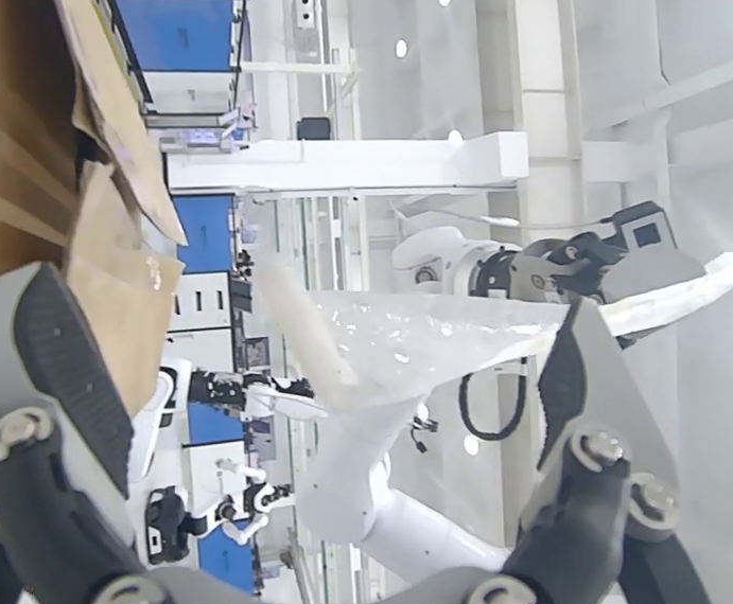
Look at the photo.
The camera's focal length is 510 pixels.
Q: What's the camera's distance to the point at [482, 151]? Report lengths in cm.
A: around 565.9 cm
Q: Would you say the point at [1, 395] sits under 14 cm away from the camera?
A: yes
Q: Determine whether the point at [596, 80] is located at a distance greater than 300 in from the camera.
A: no
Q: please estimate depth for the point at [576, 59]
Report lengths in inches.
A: around 207.4 in
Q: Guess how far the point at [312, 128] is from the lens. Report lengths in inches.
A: around 248.1 in
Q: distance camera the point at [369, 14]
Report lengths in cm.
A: around 642.6 cm
